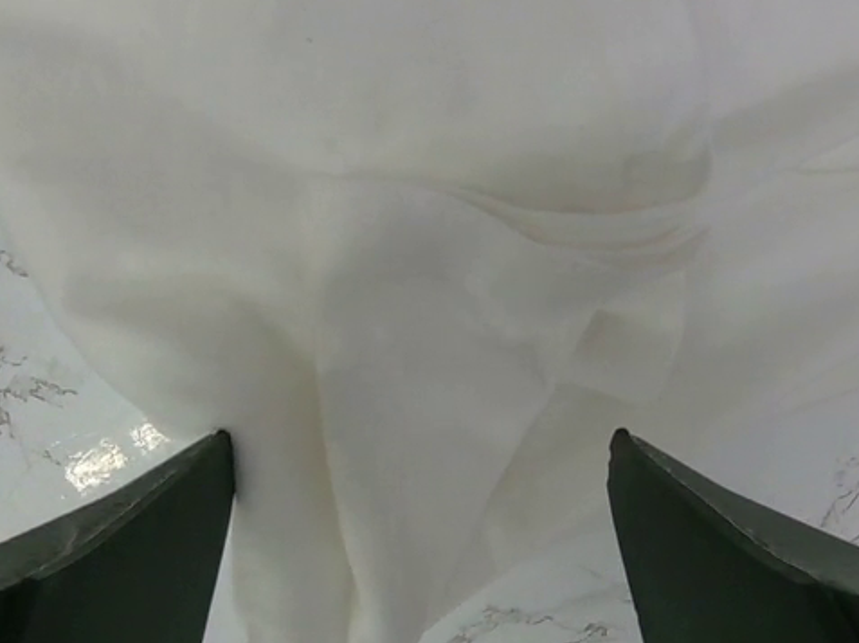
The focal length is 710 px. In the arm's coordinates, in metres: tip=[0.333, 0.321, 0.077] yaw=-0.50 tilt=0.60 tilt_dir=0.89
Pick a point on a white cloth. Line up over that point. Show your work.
White cloth: pixel (362, 193)
Where the gripper would land: (406, 406)
Gap right in the picture ≈ -0.009 m
Gap up in the picture ≈ 0.052 m
Picture right, in the arm's axes = (cos(yaw), sin(yaw)) = (cos(-0.50), sin(-0.50)) = (0.878, -0.479)
Picture up, in the arm's axes = (-sin(yaw), cos(yaw)) = (0.479, 0.878)
Move = gap right · picture right + gap up · picture up = -0.009 · (0.878, -0.479) + 0.052 · (0.479, 0.878) = (0.017, 0.050) m
New position = tip + move = (0.333, 0.321) + (0.017, 0.050) = (0.350, 0.371) m
Distance to move = √(0.017² + 0.050²) = 0.053 m
Lined up already (within 0.02 m)? 0.053 ≥ 0.02, so no
